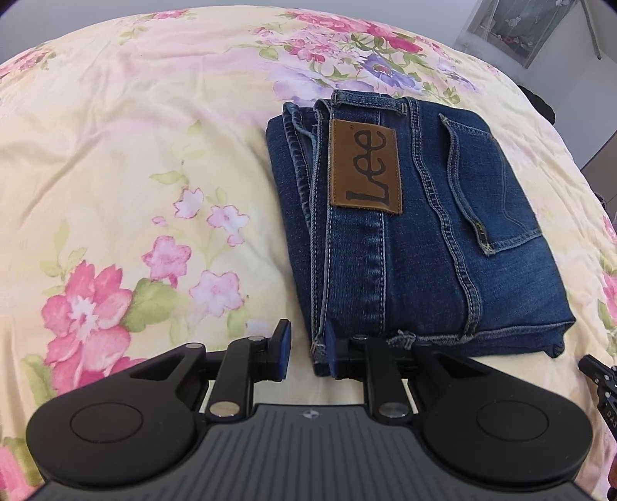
The scene depth at pixel (280, 456) is 5 cm.
From the camera, pixel (349, 166) is more distant than pixel (455, 365) by 12 cm.
The camera is separated from pixel (91, 181) by 18 cm.
Pixel (438, 154) lies at roughly 22 cm from the camera.
Along the camera's viewing axis, pixel (363, 340) is 10 cm out.
By my estimate, pixel (491, 401) is 6 cm from the camera.
